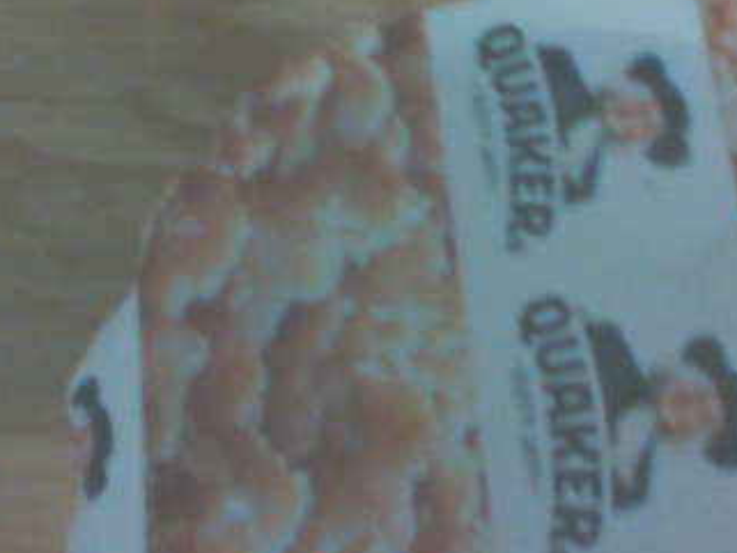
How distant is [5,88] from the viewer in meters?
0.220

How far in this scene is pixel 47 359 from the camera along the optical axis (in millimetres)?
207

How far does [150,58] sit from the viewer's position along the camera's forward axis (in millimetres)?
220

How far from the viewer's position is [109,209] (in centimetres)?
21.3

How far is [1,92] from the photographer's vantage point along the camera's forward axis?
22.0cm

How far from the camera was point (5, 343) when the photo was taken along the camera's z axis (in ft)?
0.683

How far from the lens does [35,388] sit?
8.12 inches

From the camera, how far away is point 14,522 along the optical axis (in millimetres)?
201

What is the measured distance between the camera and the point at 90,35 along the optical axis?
222mm
